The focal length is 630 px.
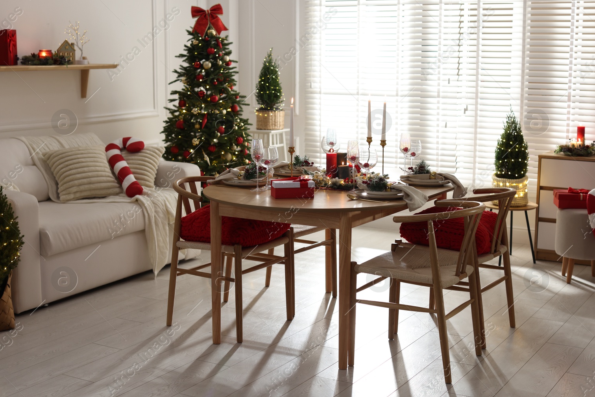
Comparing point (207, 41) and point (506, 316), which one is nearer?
point (506, 316)

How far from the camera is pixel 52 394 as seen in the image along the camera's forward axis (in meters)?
2.61

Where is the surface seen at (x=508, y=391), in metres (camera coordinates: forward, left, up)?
(2.61, -0.88, -0.80)

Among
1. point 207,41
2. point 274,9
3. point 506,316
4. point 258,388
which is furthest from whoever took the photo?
point 274,9

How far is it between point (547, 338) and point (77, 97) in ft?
12.1

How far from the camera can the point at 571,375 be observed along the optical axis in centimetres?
277

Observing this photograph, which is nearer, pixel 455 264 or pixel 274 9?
pixel 455 264

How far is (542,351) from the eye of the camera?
3038 mm

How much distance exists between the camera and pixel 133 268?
4.15m

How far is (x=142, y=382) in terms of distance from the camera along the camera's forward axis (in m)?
2.71

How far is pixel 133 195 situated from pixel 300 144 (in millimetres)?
2170

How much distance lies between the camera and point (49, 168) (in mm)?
4236

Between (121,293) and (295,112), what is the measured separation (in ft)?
9.28

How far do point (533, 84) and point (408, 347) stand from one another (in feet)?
9.34

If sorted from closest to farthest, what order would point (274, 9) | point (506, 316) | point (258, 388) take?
point (258, 388)
point (506, 316)
point (274, 9)

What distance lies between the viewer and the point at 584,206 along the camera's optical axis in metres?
4.17

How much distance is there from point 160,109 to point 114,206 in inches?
70.3

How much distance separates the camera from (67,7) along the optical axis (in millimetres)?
4631

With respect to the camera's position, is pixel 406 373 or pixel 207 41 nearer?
pixel 406 373

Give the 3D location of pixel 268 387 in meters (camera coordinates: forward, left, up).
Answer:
(2.67, 0.12, -0.80)

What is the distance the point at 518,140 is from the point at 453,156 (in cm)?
81

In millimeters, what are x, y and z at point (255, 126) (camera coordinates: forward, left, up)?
(5864, 386, 672)

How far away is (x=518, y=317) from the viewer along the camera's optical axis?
11.5ft
